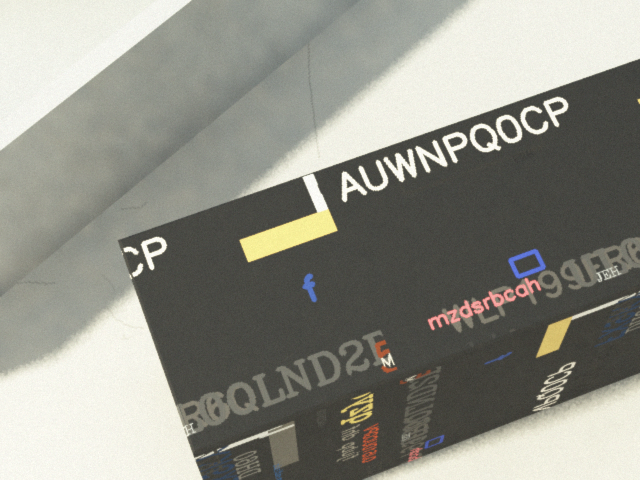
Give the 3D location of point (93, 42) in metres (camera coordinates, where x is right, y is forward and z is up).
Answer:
(-0.084, 0.485, 0.073)

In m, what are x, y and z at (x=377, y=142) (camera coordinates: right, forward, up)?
(0.021, 0.469, 0.035)

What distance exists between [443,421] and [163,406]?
96 millimetres

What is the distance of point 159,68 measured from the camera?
1.376 ft

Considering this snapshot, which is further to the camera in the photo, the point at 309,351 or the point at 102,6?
the point at 102,6

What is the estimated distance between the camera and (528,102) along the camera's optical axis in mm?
368

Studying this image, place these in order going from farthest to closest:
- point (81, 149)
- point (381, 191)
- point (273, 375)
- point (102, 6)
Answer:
1. point (102, 6)
2. point (81, 149)
3. point (381, 191)
4. point (273, 375)

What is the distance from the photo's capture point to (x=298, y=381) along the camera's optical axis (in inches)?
13.16

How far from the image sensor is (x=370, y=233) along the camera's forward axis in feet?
1.153

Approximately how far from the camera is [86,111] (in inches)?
15.93

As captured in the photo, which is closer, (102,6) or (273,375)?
(273,375)

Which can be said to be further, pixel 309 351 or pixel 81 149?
pixel 81 149

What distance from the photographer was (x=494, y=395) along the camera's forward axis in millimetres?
386

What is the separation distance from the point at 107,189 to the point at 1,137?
0.068 m

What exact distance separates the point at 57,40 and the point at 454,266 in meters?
0.209

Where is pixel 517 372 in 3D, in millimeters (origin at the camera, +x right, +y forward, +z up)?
(56, 373, -38)

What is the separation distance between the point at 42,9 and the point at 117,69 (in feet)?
0.346

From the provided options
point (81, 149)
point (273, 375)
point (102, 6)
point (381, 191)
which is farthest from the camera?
point (102, 6)

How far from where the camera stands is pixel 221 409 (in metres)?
0.332

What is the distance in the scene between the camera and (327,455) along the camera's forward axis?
37.5cm

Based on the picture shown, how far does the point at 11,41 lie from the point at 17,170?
0.104 m

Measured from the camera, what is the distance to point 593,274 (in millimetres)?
345
